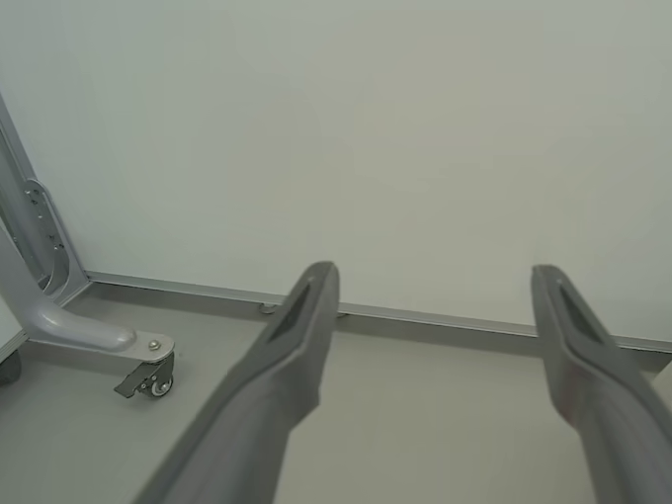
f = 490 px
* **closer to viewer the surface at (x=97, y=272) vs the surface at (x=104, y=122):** The surface at (x=104, y=122)
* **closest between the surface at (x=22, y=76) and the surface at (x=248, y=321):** The surface at (x=22, y=76)
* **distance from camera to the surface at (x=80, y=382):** 75.2 cm
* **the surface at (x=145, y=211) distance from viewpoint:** 72.3 cm
